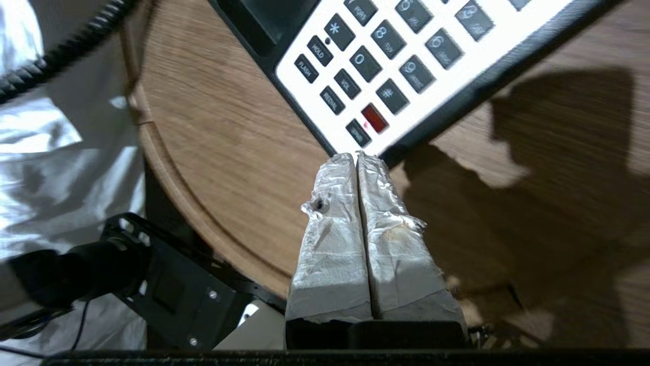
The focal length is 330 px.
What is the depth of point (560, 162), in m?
0.15
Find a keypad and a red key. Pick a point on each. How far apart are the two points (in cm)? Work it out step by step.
Keypad: at (385, 66), depth ≈ 13.9 cm
Red key: at (374, 117), depth ≈ 15.1 cm
Offset in the image plane ≈ 2.0 cm
Depth offset = 15.1 - 13.9 = 1.2 cm
Straight-line distance = √(offset in the image plane² + depth offset²) = √(2.0² + 1.2²) = 2.3 cm
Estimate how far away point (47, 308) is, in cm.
39.5
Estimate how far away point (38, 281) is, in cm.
38.8
